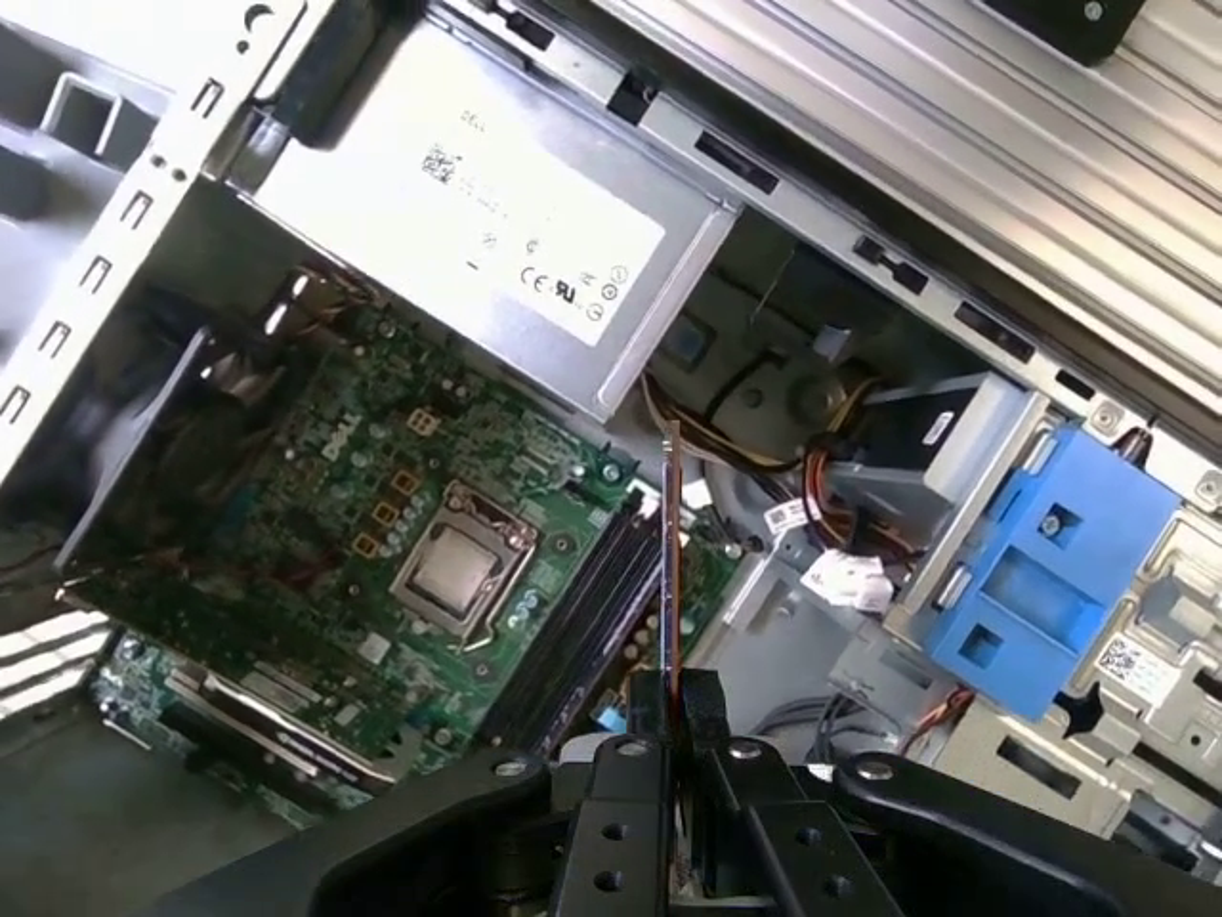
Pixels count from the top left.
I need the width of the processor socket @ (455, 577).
50 mm
